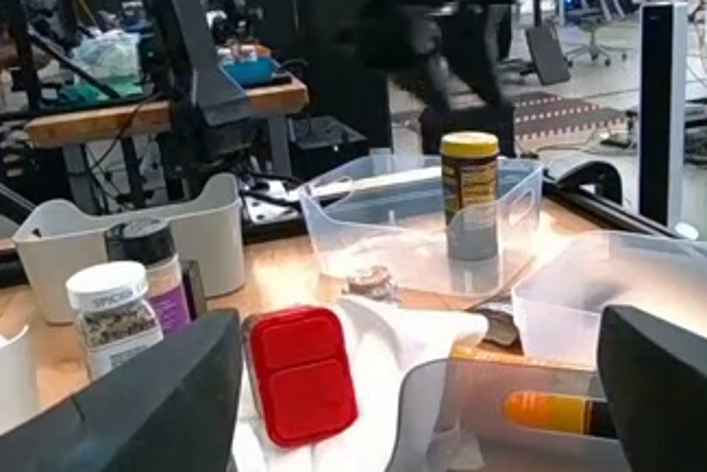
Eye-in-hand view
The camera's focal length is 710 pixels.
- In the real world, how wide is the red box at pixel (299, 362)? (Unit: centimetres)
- ~4.9 cm.
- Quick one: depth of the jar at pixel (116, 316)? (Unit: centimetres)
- ~39.9 cm.
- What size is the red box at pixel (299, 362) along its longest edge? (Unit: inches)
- ~2.7 in.
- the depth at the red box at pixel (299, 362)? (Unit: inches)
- ~14.1 in.
